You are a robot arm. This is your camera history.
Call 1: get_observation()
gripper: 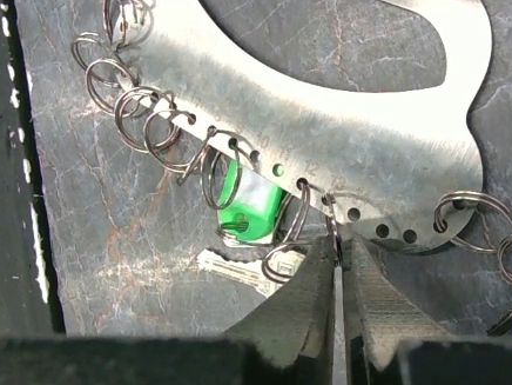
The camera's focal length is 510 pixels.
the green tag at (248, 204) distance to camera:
175 mm
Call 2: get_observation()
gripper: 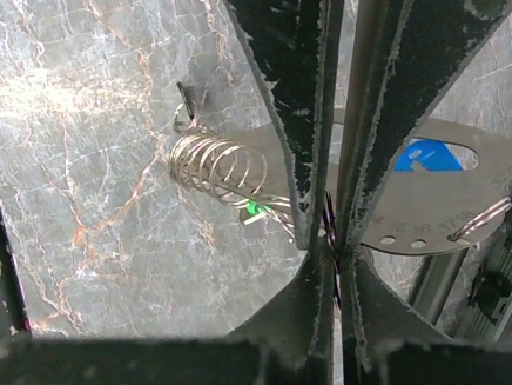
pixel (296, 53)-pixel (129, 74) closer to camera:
Pixel (296, 53)
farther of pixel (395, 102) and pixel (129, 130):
Pixel (129, 130)
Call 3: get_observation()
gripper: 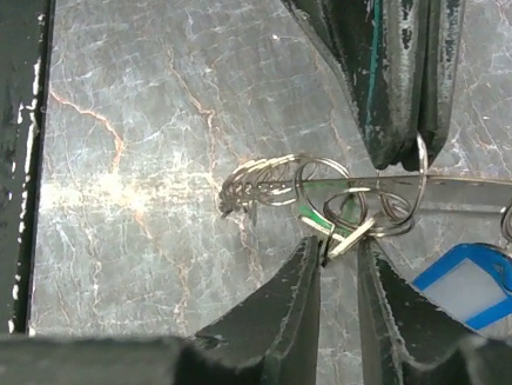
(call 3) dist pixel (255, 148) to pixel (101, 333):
157 mm
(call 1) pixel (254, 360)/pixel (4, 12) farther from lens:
Pixel (4, 12)
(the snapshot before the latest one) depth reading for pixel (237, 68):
319 mm
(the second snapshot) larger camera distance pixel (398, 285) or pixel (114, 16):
Pixel (398, 285)
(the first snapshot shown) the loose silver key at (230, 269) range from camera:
188 mm
